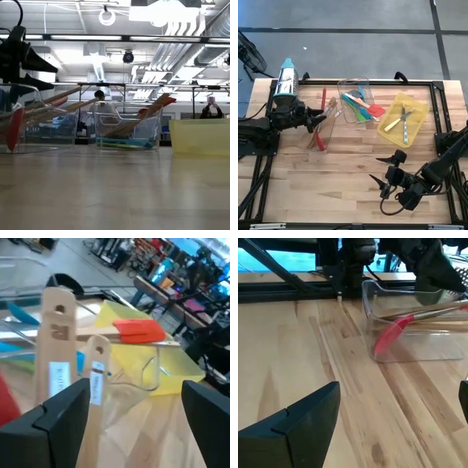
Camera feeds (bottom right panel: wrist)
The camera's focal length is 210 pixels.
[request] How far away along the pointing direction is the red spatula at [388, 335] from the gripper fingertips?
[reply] Roughly 11.3in.
